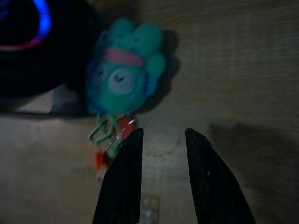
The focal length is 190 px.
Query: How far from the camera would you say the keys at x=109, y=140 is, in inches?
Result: 9.1
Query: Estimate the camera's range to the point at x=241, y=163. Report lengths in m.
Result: 0.171
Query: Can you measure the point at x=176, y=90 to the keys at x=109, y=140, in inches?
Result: 4.0
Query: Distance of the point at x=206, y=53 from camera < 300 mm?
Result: Yes
